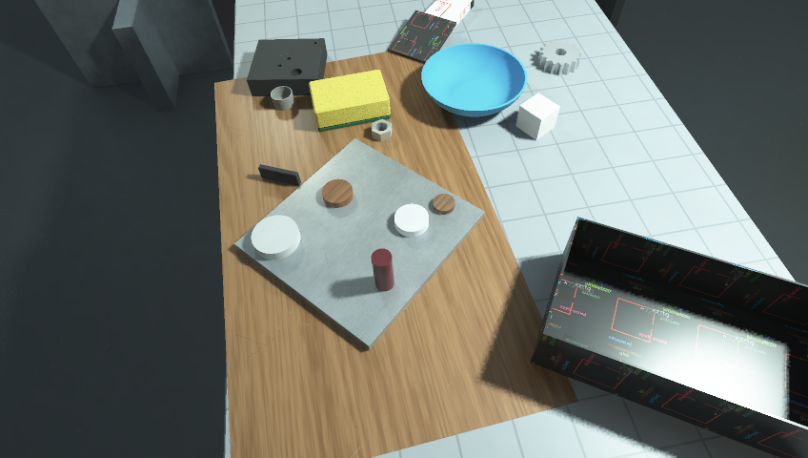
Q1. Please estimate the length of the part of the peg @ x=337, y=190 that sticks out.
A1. 0.009 m.

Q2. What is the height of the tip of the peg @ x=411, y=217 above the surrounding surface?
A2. 0.011 m.

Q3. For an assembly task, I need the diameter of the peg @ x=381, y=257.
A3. 0.021 m.

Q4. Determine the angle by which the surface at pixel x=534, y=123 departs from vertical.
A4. 0 deg.

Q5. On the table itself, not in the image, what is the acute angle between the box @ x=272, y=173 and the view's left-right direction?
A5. 17 deg.

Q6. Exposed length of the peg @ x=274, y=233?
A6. 0.013 m.

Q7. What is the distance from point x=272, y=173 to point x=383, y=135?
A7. 0.152 m.

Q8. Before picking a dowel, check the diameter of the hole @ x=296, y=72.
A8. 0.016 m.

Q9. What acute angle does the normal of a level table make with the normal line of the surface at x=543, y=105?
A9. 0 deg.

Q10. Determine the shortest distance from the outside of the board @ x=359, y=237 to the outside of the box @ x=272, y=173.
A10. 0.008 m.

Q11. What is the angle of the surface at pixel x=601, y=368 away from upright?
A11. 0 deg.

